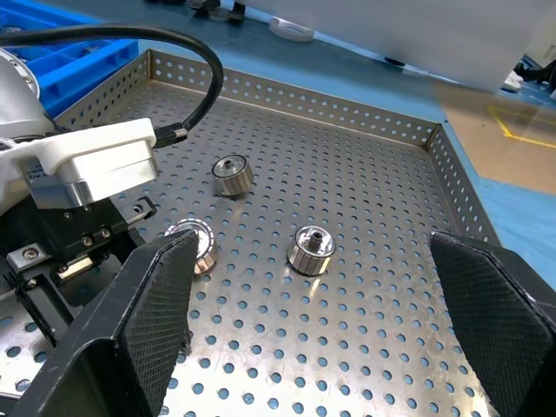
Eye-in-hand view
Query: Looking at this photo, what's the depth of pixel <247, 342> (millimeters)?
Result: 221mm.
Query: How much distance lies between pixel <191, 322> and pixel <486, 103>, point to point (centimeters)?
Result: 71.0cm.
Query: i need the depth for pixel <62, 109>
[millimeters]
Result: 314mm.
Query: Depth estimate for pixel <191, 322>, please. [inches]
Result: 8.7in.
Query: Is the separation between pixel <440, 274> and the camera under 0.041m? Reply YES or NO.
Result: NO.
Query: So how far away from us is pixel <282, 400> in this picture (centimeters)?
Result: 20.0cm.
